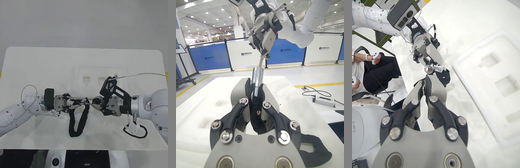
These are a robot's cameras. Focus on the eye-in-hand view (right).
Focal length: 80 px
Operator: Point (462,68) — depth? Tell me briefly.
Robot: Around 11.1 inches.
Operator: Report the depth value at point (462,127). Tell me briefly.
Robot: Close to 2.7 inches.
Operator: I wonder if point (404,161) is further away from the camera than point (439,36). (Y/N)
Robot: N
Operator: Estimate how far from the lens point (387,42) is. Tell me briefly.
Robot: Roughly 61.4 inches from the viewpoint.
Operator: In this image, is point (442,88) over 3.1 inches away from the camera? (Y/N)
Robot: Y
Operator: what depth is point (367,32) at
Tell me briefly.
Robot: 74.0 inches.
